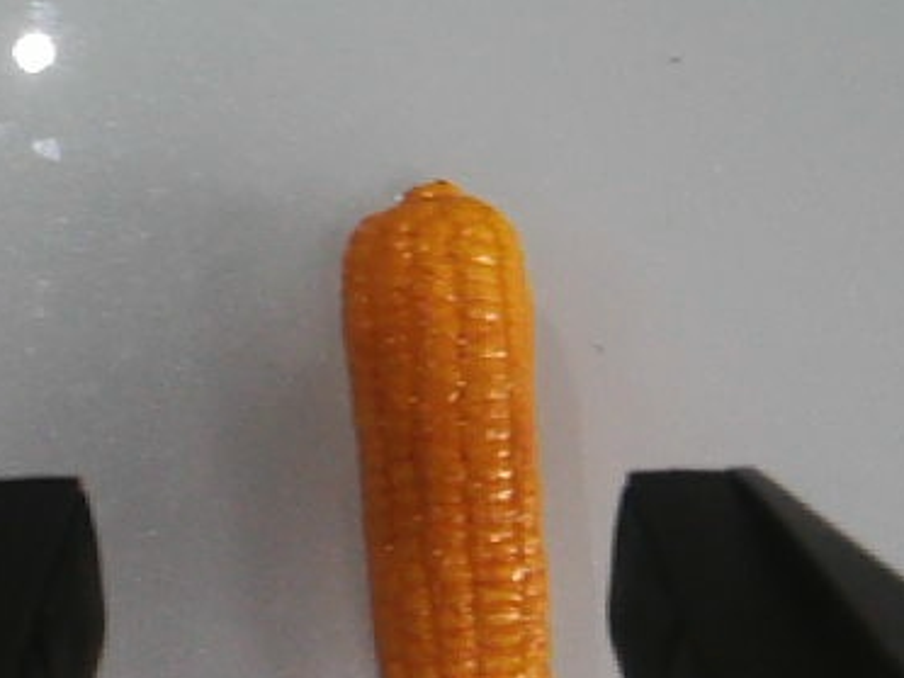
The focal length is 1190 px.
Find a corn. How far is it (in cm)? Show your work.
Pixel: (441, 329)
Endpoints: (365, 505), (537, 495)
Span in the image = √((537 - 365)² + (505 - 495)²) = 172 px
True span ≈ 3.8 cm
Depth = focal length · true span / span in the image = 1190 · 3.8 / 172 = 26.3 cm
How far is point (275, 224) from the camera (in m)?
0.32
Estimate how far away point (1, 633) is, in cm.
8.9
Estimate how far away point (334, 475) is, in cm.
30.1
